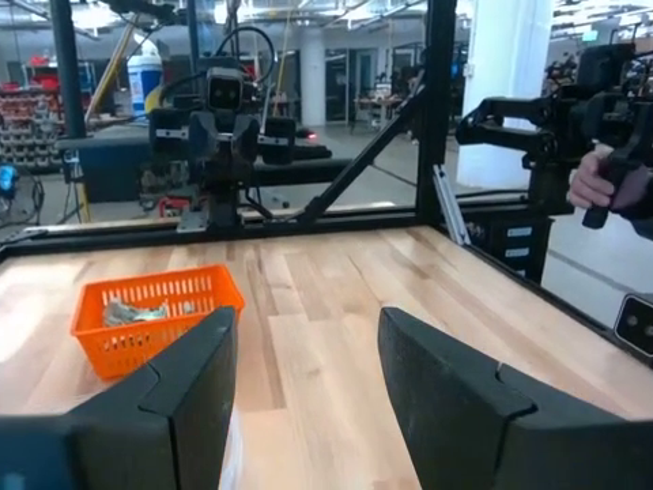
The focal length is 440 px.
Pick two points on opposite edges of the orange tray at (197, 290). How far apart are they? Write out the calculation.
True size ≈ 16.1 cm
Edge pixels: (81, 342), (226, 269)
Size in pixels = √((226 − 81)² + (342 − 269)²) = 162 px
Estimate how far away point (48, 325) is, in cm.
48.1
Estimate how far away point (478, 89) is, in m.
3.327
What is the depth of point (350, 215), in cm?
77.0
